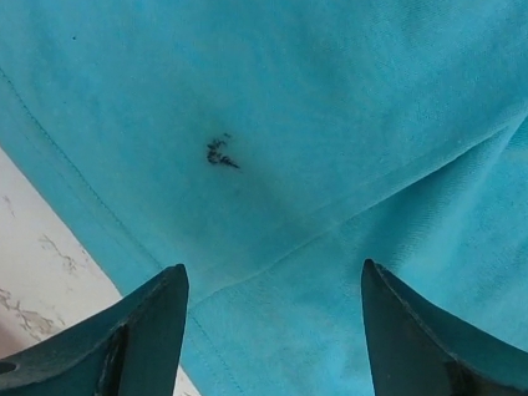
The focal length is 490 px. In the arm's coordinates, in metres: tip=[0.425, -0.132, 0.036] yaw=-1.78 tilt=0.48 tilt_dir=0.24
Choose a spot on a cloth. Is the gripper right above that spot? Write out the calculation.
Cloth: pixel (265, 101)
Going straight down, the gripper lands at: (285, 241)
Error right in the image ~ -0.006 m
Error up in the image ~ 0.048 m
Image right, in the arm's axes = (cos(yaw), sin(yaw)) = (cos(-1.78), sin(-1.78)) = (-0.208, -0.978)
Image up, in the arm's axes = (-sin(yaw), cos(yaw)) = (0.978, -0.208)
Move = error right * image right + error up * image up = -0.006 * (-0.208, -0.978) + 0.048 * (0.978, -0.208) = (0.048, -0.004) m
Target = tip + move = (0.425, -0.132) + (0.048, -0.004) = (0.473, -0.136) m
Distance to move = sqrt(0.048**2 + (-0.004)**2) = 0.048 m
Lined up (within 0.02 m)? 0.048 >= 0.02, so no
